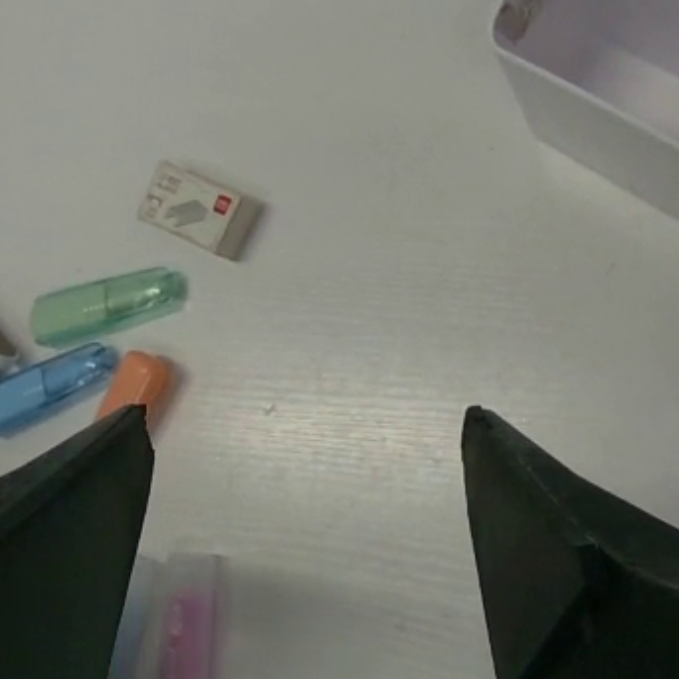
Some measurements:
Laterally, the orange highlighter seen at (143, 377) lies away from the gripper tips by 3.2 inches to the left.
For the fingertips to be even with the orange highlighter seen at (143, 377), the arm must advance 5.1 inches.
